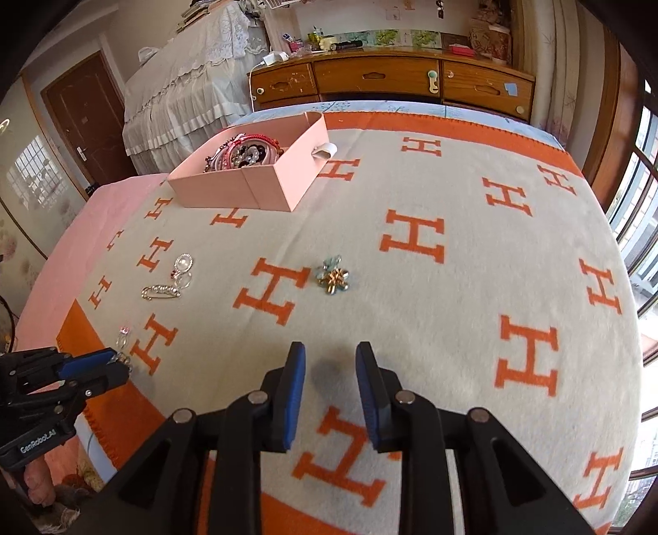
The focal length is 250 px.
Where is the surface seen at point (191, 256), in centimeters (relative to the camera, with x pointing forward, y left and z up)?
(21.2, 13.0, 2.6)

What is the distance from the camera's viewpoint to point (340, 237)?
18.5cm

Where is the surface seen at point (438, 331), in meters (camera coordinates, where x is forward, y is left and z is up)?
(0.132, -0.062, -0.027)

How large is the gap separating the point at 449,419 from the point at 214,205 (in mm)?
278

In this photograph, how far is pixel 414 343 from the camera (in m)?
0.131

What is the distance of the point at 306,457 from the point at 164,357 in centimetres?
12.8

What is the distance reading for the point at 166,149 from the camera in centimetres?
125.3

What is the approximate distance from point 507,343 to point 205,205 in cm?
30.7

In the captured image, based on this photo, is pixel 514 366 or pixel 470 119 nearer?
pixel 514 366

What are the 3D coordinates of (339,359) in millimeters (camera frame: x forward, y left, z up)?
(135, -5, -42)

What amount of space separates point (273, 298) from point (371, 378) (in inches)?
3.79

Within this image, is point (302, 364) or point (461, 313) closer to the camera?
point (302, 364)

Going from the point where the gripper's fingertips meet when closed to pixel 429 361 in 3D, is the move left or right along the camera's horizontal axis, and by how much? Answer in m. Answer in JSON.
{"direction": "right", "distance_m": 0.052}

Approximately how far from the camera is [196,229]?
0.770 feet

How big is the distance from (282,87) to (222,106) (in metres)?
0.325

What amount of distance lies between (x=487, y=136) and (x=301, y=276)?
12.30 inches

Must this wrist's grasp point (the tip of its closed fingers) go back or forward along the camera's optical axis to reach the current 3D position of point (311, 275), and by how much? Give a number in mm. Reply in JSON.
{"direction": "forward", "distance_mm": 41}

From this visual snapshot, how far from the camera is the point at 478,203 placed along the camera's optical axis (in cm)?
18.0

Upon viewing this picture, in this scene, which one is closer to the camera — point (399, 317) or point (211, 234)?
point (399, 317)

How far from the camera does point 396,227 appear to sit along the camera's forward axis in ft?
0.593

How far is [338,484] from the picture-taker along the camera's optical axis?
3.77 inches

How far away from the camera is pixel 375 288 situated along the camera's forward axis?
0.155m

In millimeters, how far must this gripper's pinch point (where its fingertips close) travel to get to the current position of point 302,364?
29

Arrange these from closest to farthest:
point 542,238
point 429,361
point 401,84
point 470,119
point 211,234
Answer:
point 429,361, point 542,238, point 211,234, point 470,119, point 401,84

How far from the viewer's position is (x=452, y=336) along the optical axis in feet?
0.420

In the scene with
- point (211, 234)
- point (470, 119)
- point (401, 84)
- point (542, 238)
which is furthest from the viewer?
point (401, 84)

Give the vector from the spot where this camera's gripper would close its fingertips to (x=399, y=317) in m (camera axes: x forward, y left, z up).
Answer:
(0.012, -0.039, 0.017)
